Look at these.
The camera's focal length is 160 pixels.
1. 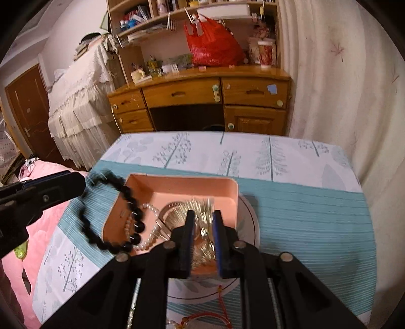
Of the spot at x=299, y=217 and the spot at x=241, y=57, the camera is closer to the spot at x=299, y=217.
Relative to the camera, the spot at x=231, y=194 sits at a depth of 22 centimeters.
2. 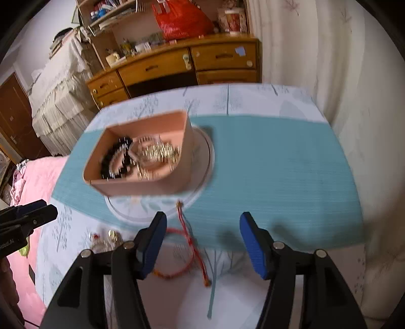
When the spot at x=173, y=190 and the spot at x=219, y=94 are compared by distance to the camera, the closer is the spot at x=173, y=190.
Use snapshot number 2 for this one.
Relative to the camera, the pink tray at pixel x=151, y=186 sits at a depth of 19 centimeters.
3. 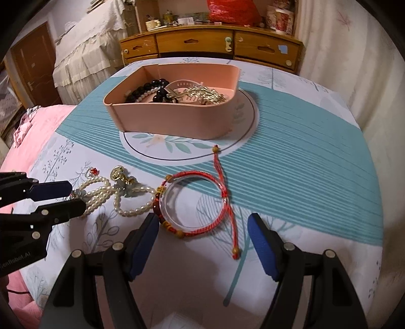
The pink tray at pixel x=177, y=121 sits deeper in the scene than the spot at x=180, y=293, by 6 centimeters.
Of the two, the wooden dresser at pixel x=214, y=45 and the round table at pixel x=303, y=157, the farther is the wooden dresser.
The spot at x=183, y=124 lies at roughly 16 centimeters from the camera.
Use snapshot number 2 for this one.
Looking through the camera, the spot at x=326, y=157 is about 19 centimeters away.
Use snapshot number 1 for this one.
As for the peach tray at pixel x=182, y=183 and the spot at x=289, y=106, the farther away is the spot at x=289, y=106.
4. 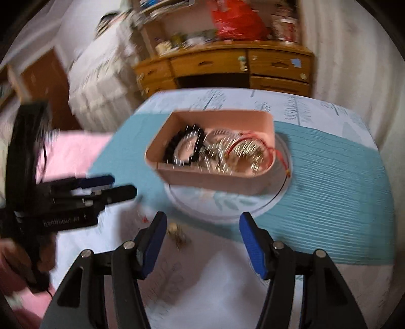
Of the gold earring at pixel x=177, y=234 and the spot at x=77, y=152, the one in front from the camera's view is the gold earring at pixel x=177, y=234.
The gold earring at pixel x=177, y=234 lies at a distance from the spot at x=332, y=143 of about 30 centimeters.
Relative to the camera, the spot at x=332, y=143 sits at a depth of 21 centimeters.
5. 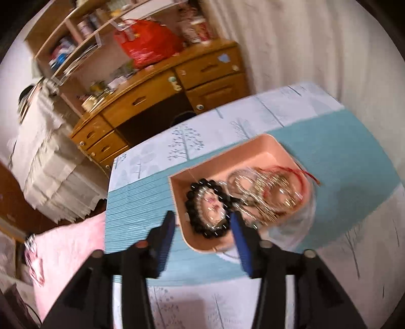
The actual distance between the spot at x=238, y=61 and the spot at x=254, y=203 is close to 78 centimeters.
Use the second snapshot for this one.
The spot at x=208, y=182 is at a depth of 21 centimeters.
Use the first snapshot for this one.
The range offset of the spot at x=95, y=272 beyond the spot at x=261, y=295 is 13 centimeters.
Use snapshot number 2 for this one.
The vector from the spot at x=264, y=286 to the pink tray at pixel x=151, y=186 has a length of 18 centimeters.
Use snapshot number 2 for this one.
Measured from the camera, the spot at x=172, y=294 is 14 centimeters away.
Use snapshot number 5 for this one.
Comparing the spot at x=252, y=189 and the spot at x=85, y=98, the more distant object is the spot at x=85, y=98.
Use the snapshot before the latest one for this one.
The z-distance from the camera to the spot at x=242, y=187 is 18 centimeters.
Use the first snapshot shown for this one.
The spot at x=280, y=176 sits 25 centimeters from the camera.
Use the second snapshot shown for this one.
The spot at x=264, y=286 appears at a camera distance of 12 centimeters.
